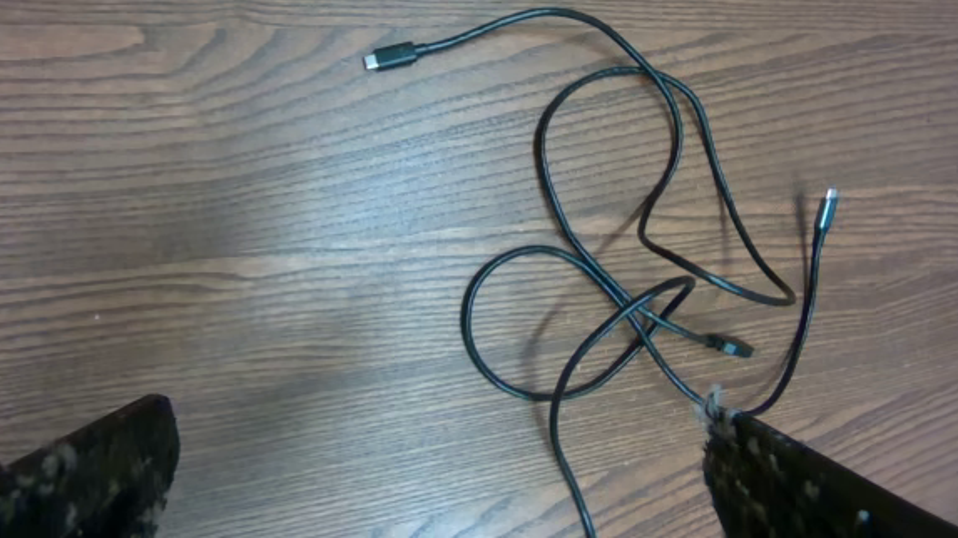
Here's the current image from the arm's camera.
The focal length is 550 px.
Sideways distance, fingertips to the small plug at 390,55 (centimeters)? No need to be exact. Left 3 cm
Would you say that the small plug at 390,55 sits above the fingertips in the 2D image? Yes
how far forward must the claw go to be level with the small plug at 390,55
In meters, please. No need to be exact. 0.25 m
